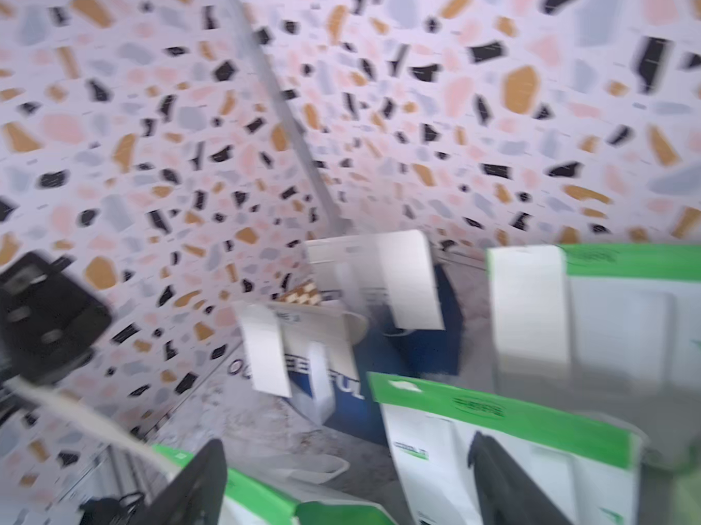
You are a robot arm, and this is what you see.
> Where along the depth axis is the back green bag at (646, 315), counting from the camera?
32.6cm
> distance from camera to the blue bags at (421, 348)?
54.1cm
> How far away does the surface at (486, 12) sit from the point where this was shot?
46.4cm
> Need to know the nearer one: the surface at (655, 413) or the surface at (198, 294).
the surface at (655, 413)
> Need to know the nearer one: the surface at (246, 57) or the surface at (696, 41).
the surface at (696, 41)
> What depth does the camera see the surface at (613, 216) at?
52.0cm
